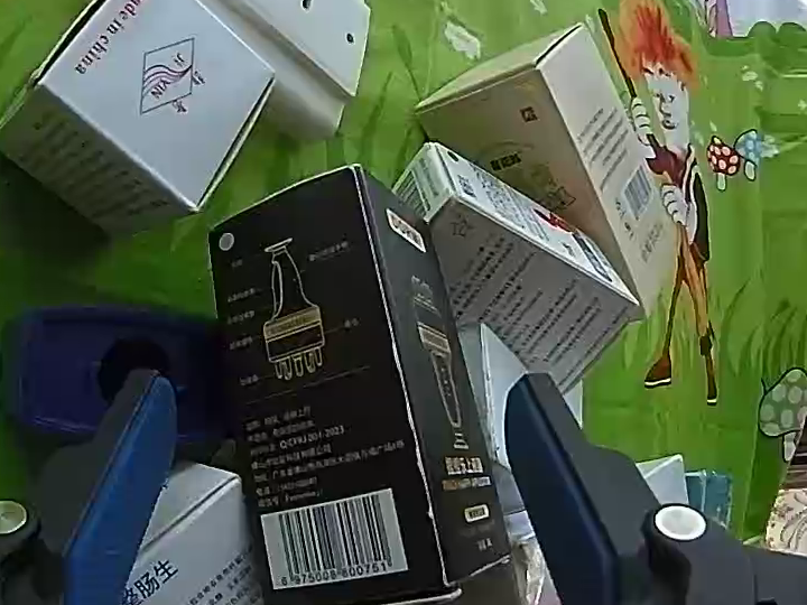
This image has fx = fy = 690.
What's the grasp width for the storage box at (345, 370)?
=> Best guess: 1.9 inches.
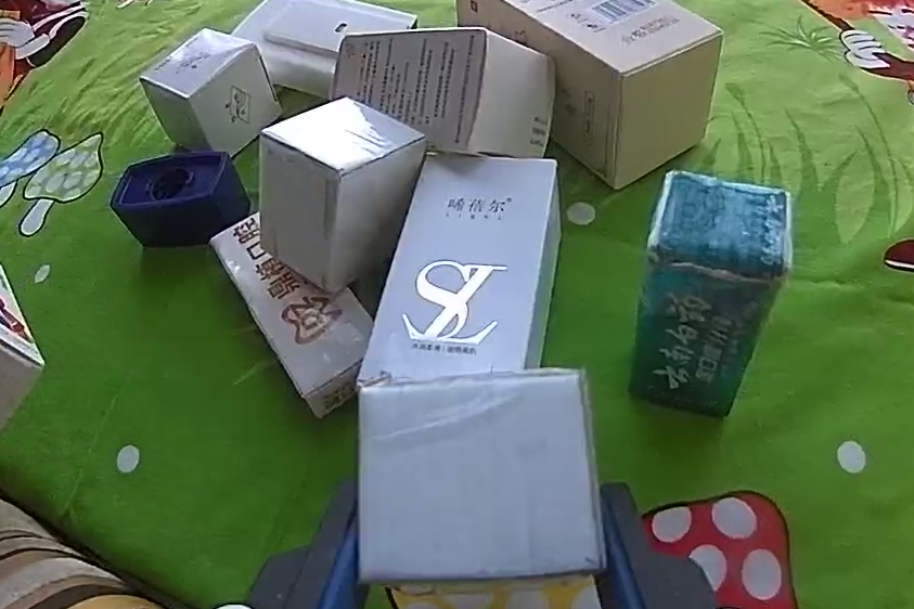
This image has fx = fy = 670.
What's the grasp width for the plain white box at (477, 473)?
=> Best guess: 1.5 inches.
